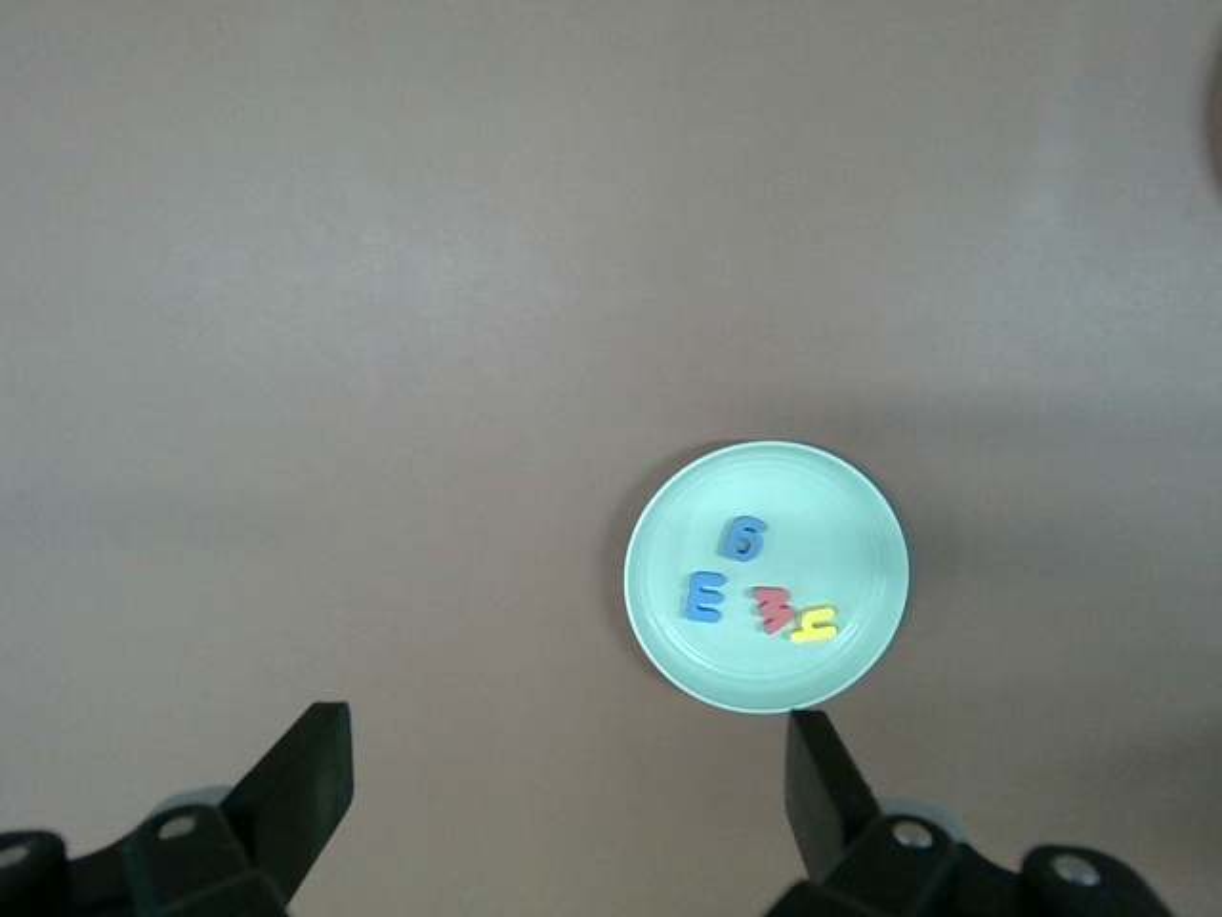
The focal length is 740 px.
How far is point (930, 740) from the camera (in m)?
0.56
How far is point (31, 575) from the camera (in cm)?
56.1
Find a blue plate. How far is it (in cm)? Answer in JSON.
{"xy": [766, 568], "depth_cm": 54.1}
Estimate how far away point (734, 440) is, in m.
0.53
